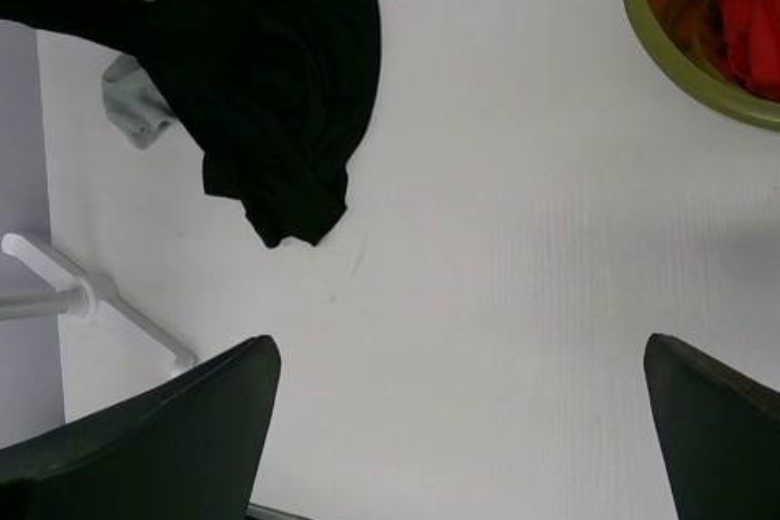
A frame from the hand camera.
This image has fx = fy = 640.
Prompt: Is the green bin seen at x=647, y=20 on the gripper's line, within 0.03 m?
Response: No.

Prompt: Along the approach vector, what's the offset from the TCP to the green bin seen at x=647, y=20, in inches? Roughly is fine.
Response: 5

